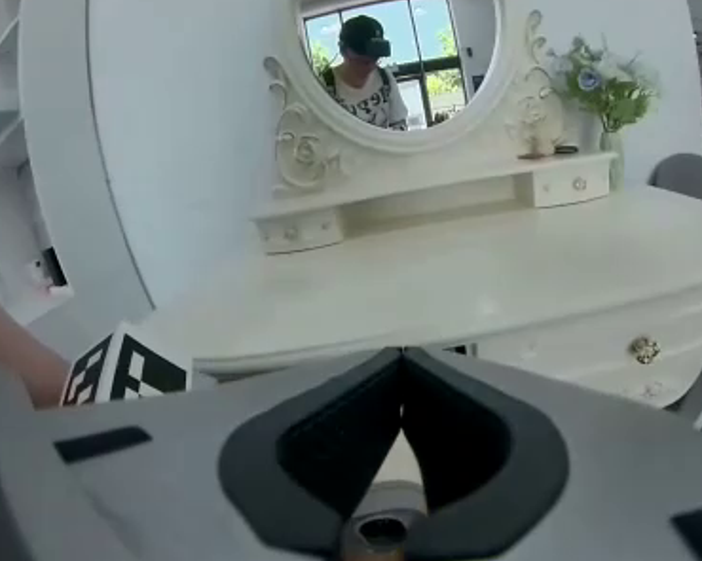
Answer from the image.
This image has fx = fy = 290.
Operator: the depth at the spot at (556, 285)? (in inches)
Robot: Close to 10.8 in.
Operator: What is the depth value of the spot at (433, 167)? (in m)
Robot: It's roughly 0.555 m from the lens.
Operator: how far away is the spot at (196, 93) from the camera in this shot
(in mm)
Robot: 585 mm from the camera.
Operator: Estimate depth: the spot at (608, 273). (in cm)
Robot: Maybe 25.4 cm.
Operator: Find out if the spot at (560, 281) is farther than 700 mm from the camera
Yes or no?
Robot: no
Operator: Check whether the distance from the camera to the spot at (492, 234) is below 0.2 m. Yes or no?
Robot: no
